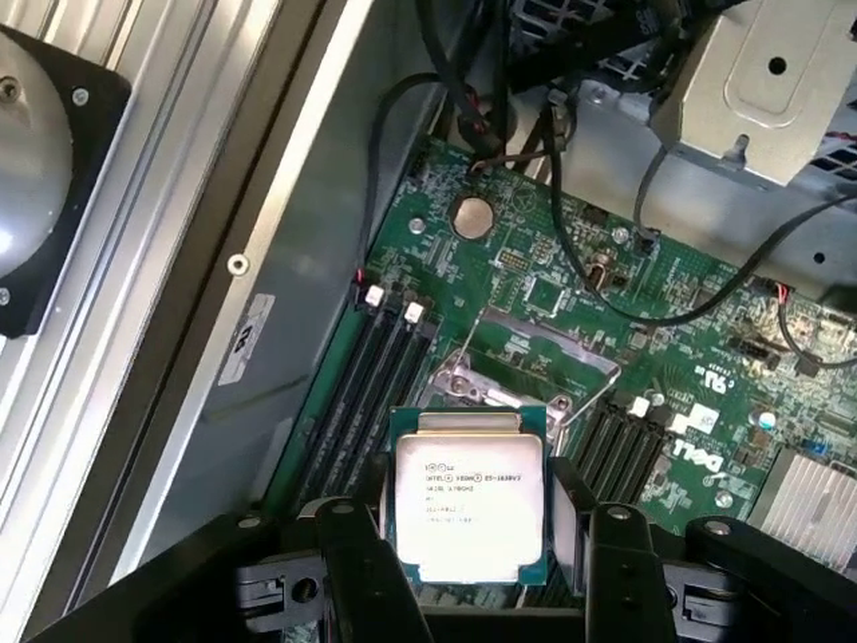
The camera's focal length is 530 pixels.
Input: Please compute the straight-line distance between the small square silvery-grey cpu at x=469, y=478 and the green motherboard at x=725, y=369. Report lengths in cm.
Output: 18.3 cm
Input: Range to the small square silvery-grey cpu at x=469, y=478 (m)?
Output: 0.139 m
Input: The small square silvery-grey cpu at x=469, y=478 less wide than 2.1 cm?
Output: no
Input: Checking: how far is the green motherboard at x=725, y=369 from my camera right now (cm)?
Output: 25.9 cm
